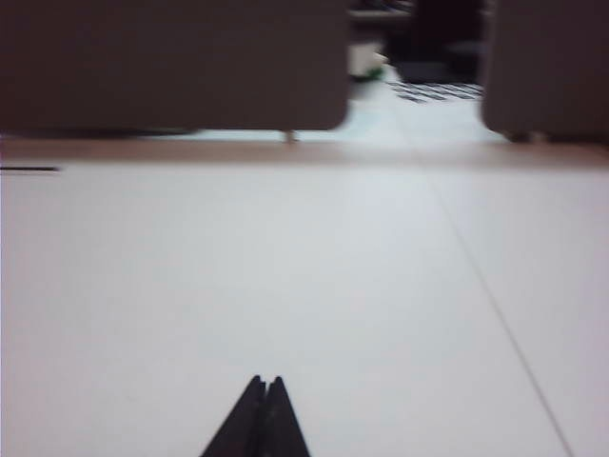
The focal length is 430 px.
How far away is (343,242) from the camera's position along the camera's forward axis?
17.67 inches

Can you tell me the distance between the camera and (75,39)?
64.0cm

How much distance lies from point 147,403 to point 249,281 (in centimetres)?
13.8

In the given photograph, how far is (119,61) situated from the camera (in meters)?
0.655

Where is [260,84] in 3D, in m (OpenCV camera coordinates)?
(-0.076, -0.219, 0.666)

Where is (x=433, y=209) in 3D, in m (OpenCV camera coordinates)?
(0.146, -0.020, 0.511)

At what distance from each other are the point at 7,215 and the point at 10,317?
0.677 feet

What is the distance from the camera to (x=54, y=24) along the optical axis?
0.629 meters

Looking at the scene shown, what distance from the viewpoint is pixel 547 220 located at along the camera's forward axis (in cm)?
48.9

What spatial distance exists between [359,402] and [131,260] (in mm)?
261

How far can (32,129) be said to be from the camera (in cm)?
72.7

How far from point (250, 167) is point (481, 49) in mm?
818

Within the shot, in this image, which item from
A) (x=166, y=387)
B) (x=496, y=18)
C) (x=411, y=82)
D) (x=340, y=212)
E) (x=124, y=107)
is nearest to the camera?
(x=166, y=387)

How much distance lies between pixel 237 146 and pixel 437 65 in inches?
33.09

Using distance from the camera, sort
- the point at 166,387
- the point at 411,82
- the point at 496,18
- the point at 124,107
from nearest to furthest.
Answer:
the point at 166,387, the point at 496,18, the point at 124,107, the point at 411,82

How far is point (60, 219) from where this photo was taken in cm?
49.3

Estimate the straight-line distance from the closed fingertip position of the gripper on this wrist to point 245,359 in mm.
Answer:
225

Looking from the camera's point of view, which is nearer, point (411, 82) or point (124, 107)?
point (124, 107)

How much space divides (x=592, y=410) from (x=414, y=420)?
0.114 meters

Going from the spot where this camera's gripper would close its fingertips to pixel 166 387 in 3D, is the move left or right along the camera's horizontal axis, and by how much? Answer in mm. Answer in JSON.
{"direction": "left", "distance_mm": 87}

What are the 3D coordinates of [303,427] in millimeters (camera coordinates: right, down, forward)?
(-4, 121, 262)

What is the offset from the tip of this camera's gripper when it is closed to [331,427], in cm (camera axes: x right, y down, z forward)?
(2.2, 8.4, 16.7)

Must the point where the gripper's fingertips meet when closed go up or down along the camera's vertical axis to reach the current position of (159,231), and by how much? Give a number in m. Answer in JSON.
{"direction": "up", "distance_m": 0.032}

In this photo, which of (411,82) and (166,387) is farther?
(411,82)

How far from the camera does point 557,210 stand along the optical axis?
50.8cm

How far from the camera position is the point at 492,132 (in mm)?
773

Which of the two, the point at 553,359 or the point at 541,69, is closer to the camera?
the point at 553,359
